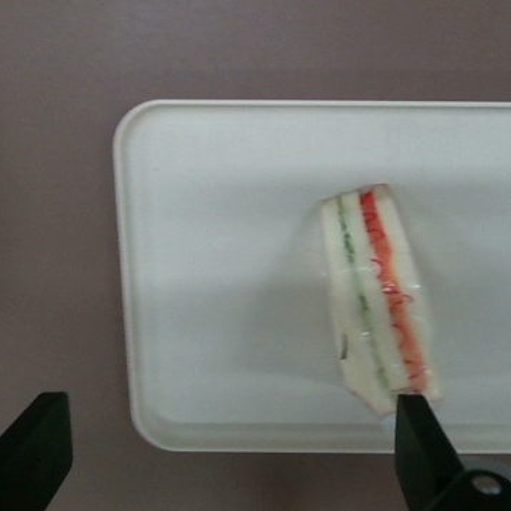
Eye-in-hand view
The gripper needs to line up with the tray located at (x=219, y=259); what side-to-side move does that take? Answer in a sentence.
The lateral move that lines the hand up with the tray located at (x=219, y=259) is 2.9 centimetres left.
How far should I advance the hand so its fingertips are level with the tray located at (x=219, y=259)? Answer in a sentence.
Along the tool axis, the tray located at (x=219, y=259) sits beyond the tool tip by 23.6 centimetres.
